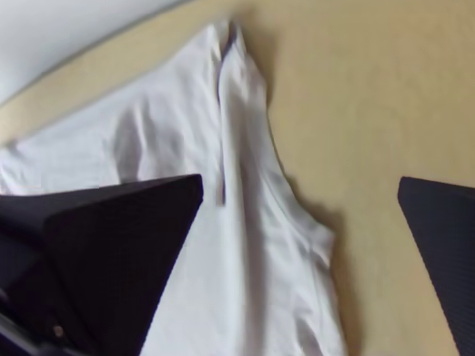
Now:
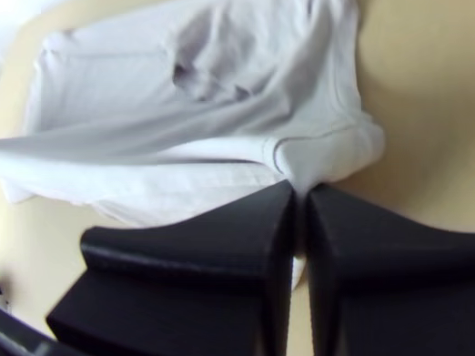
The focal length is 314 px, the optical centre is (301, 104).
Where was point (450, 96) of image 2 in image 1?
[371, 150]
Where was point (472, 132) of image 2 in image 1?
[398, 179]
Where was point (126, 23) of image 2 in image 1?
[60, 133]
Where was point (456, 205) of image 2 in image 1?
[396, 244]
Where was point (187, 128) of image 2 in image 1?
hidden
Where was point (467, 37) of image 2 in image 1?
[377, 83]
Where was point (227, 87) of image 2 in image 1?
hidden
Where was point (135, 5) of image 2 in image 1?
[62, 112]
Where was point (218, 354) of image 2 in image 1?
on the gripper
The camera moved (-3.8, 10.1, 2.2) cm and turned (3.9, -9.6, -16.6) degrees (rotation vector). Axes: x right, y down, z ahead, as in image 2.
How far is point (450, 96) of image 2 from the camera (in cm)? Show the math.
In image 1: (371, 150)
Lens distortion: too large to triangulate
Estimated depth ≈ 27.2 cm
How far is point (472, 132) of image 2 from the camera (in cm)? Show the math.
In image 1: (398, 179)
Lens distortion: too large to triangulate
Estimated depth ≈ 25.4 cm
